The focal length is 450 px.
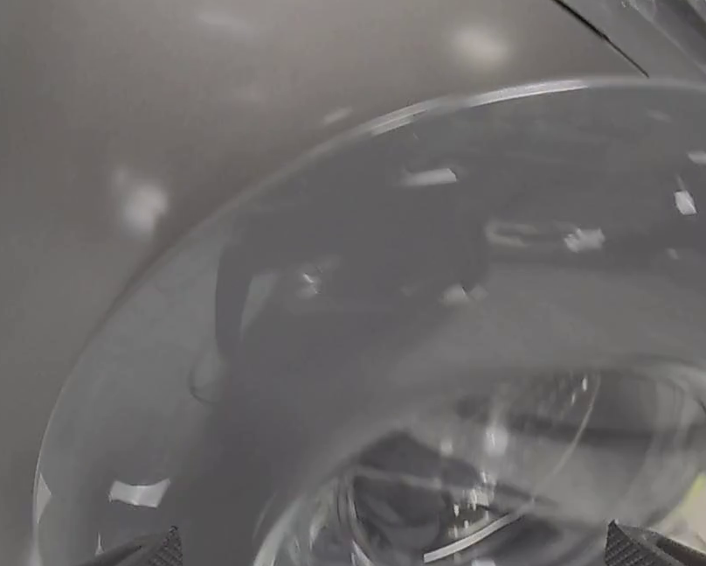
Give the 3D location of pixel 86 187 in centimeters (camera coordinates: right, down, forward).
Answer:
(-9.2, -3.3, 14.3)

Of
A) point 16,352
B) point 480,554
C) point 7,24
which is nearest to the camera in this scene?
point 7,24

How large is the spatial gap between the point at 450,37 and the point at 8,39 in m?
0.15

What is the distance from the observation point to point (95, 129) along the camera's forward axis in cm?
13.8

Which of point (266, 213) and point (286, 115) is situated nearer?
point (266, 213)

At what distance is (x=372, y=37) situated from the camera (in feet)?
0.49

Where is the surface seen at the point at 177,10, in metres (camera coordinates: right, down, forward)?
(-0.057, -0.088, 0.131)

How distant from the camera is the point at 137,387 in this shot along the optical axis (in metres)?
0.14

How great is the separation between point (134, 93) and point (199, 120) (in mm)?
23

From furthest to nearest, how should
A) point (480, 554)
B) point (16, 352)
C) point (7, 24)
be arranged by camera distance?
1. point (480, 554)
2. point (16, 352)
3. point (7, 24)

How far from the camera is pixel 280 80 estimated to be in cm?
14.8

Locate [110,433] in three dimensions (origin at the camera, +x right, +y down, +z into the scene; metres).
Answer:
(-0.082, 0.049, 0.138)

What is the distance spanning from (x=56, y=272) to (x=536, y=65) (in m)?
0.20

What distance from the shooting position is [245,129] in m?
0.15

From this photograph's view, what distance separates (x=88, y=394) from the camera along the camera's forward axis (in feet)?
0.44

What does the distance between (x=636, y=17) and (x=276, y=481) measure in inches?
9.69

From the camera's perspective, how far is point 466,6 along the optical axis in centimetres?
15.2

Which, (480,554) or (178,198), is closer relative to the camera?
(178,198)

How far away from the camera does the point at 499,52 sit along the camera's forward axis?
0.16 metres

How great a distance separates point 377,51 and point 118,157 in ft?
0.32

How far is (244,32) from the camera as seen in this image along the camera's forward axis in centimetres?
13.9

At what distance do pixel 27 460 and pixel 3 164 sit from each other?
0.12 m

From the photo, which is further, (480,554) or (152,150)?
(480,554)
